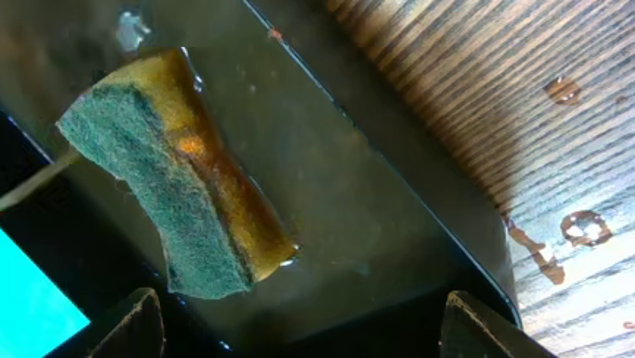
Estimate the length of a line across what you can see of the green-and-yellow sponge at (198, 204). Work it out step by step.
Physical size ≈ 9.2 cm
Edges: (109, 75), (254, 285)
Size in pixels = √((254 - 109)² + (285 - 75)²) = 255 px
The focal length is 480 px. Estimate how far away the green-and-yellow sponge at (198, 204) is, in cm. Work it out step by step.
Distance from the camera = focal length × physical size / size in pixels = 480 × 9.2 / 255 = 17.3 cm
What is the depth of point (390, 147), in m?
0.12
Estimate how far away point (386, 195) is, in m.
0.17
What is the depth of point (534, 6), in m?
0.12
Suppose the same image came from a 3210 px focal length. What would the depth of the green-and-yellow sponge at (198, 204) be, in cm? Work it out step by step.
Distance from the camera = focal length × physical size / size in pixels = 3210 × 9.2 / 255 = 115.8 cm
